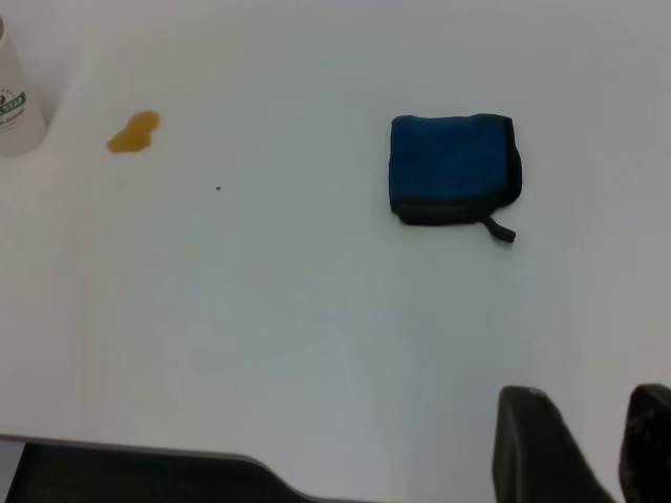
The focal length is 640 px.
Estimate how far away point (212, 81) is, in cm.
67.0
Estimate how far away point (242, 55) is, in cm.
68.8
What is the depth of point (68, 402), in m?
0.49
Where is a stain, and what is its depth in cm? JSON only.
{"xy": [133, 138], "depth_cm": 63.3}
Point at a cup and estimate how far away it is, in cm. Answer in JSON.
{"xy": [22, 121], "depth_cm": 60.5}
